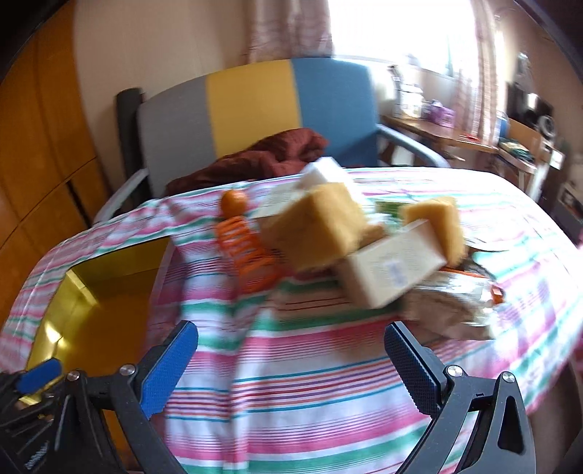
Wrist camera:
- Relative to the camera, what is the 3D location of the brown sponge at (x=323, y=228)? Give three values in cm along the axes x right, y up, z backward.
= 2.5, 2.2, -17.5
